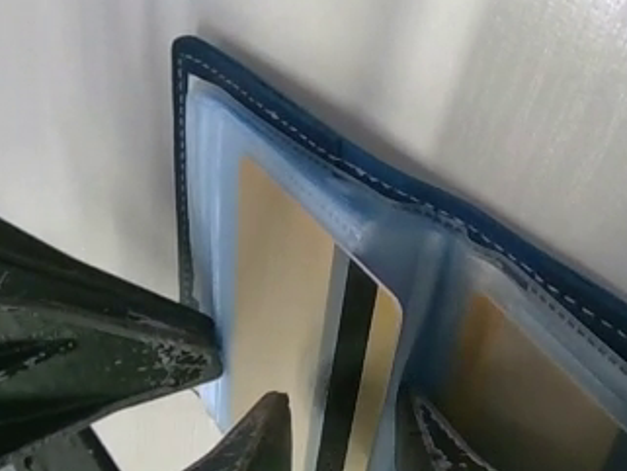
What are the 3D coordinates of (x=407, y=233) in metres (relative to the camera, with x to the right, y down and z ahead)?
(0.015, 0.000, 0.125)

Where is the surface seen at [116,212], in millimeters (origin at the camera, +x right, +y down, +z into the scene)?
(-61, -7, 242)

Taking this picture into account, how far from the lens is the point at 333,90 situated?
0.145m

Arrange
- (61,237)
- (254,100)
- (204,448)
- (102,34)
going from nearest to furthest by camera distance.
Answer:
(254,100)
(102,34)
(204,448)
(61,237)

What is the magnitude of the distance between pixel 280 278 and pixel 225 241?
0.022 meters

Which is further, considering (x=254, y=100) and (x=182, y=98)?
(x=182, y=98)

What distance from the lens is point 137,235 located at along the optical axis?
0.764 ft

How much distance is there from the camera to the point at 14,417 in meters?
0.185

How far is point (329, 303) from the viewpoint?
0.454 feet

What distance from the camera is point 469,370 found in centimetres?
12.4

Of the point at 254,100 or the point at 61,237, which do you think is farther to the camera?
the point at 61,237

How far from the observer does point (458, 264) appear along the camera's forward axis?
0.122 m

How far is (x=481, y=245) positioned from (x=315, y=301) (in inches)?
1.42

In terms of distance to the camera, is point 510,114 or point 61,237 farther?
point 61,237

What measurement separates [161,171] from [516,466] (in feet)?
0.422

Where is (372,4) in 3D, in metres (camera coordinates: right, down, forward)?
(0.010, -0.038, 0.132)

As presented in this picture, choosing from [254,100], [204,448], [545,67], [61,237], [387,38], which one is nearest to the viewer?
[545,67]

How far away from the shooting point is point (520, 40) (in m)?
0.110

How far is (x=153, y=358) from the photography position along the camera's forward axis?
0.183 metres

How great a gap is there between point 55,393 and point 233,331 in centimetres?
4.5

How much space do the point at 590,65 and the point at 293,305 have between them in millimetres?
73

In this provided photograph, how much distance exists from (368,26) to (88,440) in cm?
26.1

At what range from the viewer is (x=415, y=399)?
0.435 ft
